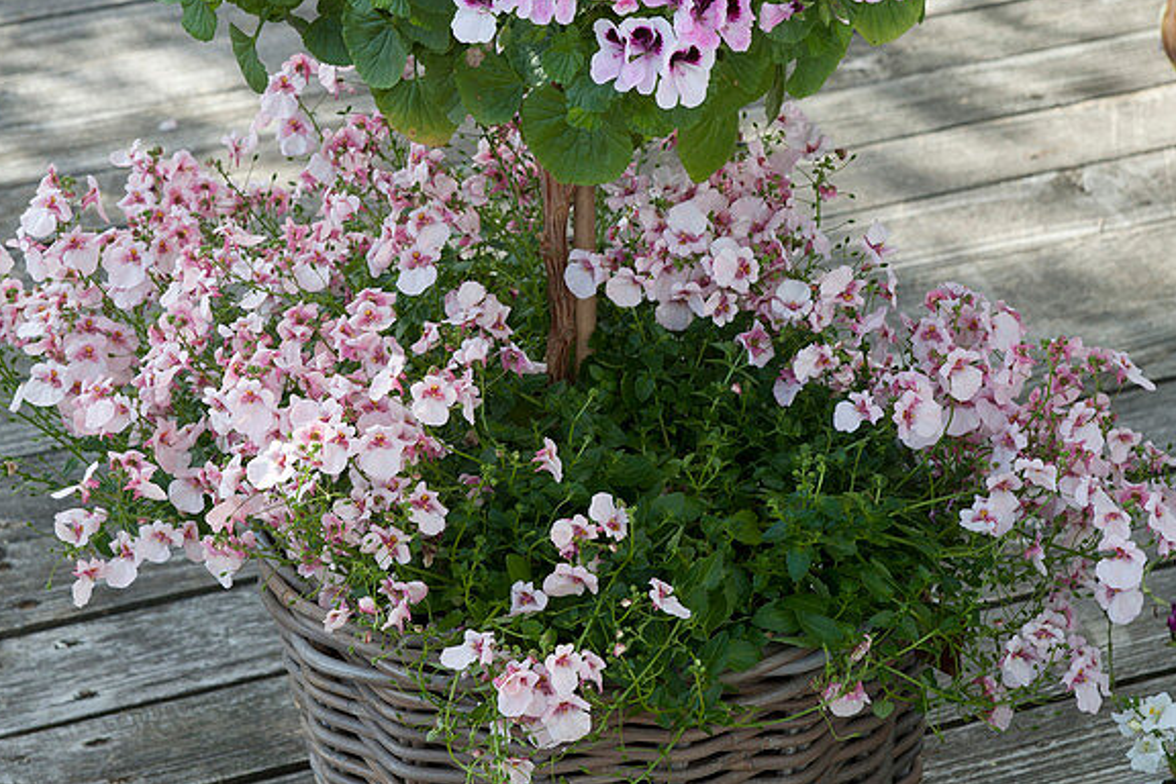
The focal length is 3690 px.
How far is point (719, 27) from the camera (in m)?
1.62
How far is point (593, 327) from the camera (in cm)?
193.2
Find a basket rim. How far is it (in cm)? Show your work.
Position in the image: (415, 676)
Edges: (262, 591), (905, 707)
Apparent span = sqrt((905 - 262)**2 + (707 - 591)**2) = 653 px
Physical span ~ 31.4 cm
Depth = focal length * physical span / apparent span = 3690 * 31.4 / 653 = 177.4 cm
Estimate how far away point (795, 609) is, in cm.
175.8
